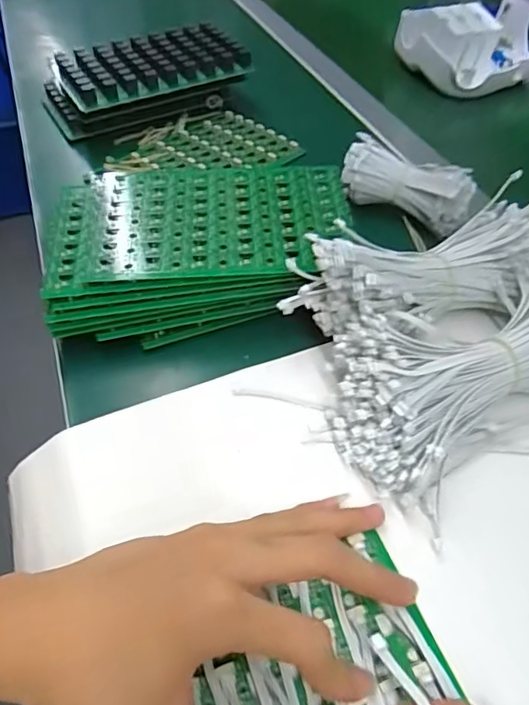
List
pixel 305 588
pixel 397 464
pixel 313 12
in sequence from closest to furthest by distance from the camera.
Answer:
pixel 305 588, pixel 397 464, pixel 313 12

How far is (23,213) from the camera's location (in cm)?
166.2

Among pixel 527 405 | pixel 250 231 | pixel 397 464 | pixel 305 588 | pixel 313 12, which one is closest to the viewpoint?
pixel 305 588

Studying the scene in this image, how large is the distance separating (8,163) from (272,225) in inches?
58.62

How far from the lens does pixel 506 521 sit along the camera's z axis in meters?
0.28

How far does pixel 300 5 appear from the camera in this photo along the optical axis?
5.089 feet

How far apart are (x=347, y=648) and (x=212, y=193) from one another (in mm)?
307

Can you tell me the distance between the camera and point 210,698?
0.750 feet

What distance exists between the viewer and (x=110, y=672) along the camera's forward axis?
203mm

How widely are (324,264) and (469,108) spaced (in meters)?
0.42

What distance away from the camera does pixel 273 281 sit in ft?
1.14

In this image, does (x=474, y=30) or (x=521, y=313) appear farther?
(x=474, y=30)

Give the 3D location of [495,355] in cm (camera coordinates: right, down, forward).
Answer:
(12.9, 0.2, 29.6)

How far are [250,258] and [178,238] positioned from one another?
0.06m

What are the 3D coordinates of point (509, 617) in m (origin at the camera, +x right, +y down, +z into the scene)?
(0.117, 0.126, 0.252)

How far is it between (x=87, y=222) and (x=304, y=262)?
16.5 centimetres

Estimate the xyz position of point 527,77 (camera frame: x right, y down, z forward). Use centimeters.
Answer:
(30.2, -31.6, 60.9)

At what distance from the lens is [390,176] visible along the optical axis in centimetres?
42.6

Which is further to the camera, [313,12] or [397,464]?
[313,12]

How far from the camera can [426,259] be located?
13.35 inches

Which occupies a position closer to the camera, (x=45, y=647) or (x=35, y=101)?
(x=45, y=647)

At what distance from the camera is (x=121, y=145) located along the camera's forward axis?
54.0cm

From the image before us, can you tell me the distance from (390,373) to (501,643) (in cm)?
13.5
